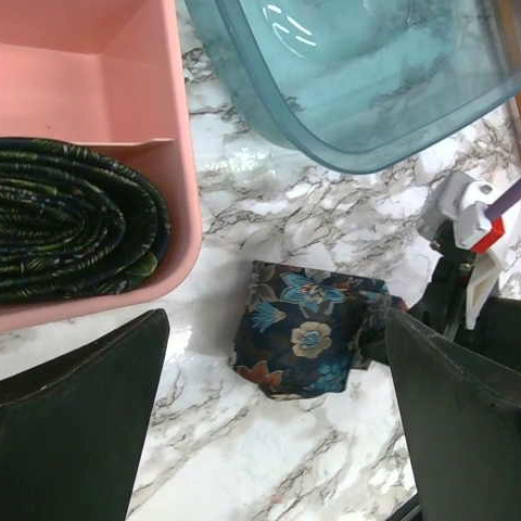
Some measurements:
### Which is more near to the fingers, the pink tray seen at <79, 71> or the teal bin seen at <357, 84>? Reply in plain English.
The pink tray.

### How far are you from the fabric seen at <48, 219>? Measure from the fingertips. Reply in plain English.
Around 108 mm to the fabric seen at <48, 219>.

